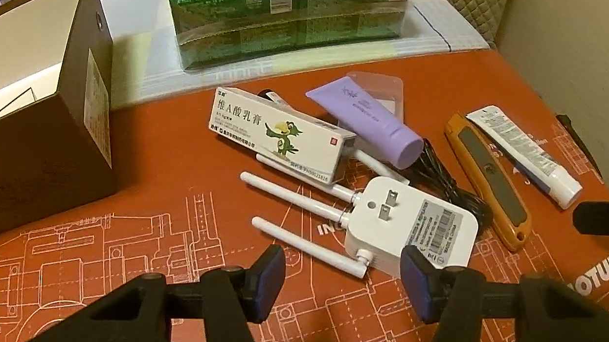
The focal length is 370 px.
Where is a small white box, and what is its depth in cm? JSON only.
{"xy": [293, 138], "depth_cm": 27.4}
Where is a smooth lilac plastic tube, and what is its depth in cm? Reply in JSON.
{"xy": [342, 96], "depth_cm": 30.2}
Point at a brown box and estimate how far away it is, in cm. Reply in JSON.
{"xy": [37, 57], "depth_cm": 33.8}
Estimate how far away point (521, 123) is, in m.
0.368
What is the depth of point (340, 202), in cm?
29.2
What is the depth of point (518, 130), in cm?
34.9
